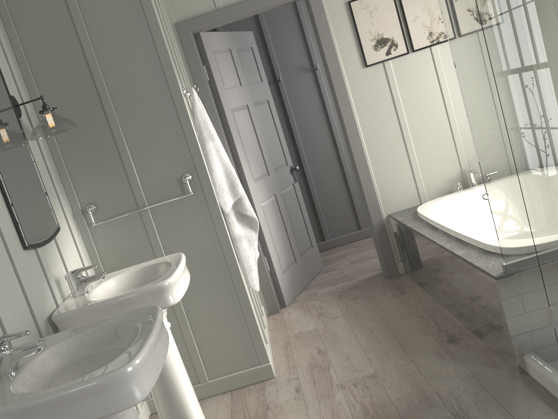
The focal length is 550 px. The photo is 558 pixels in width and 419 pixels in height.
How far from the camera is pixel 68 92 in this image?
2.80 meters

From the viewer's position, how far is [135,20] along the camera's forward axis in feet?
9.10

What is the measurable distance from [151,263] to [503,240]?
1592mm

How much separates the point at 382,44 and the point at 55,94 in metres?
2.23

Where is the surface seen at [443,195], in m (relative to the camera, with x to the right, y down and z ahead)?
(1.19, -0.10, 4.08)

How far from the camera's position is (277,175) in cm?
443

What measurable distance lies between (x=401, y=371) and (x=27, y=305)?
1.80m

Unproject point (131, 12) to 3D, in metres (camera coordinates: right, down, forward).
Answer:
(-0.75, -1.01, 2.77)

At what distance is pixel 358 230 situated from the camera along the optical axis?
17.8 feet

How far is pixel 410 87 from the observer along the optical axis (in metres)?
3.95

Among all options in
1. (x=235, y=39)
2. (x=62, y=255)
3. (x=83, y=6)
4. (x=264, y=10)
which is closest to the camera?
(x=62, y=255)

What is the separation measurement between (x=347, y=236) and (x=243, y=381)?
101 inches

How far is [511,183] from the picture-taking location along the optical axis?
2108 mm

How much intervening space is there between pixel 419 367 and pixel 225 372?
1.05m

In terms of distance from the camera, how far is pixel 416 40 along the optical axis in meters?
3.89

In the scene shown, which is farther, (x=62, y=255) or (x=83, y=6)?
(x=83, y=6)

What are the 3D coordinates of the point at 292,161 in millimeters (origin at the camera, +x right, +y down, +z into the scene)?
(132, -454, 5280)

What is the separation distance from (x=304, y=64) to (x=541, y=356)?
3.52 m

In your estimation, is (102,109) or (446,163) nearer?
(102,109)

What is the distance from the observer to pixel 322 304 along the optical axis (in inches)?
158

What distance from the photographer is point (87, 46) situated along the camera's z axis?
276 centimetres

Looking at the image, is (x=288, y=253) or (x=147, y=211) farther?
(x=288, y=253)

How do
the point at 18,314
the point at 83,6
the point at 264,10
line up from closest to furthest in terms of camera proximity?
the point at 18,314 → the point at 83,6 → the point at 264,10
